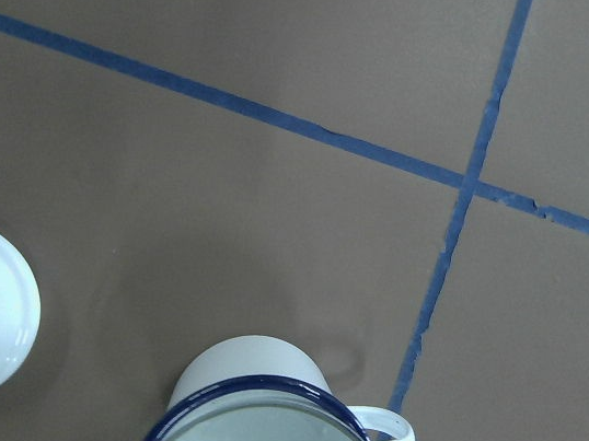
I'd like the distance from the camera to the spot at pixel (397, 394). ~327mm.
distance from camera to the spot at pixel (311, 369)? ~302mm.
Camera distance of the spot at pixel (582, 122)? ~332mm.
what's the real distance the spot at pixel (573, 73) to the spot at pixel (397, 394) ~239mm.
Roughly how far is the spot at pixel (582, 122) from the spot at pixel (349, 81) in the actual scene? ~159mm.
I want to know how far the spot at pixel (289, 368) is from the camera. ~278mm.
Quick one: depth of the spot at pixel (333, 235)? ~319mm.
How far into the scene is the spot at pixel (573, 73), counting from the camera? ~330mm.
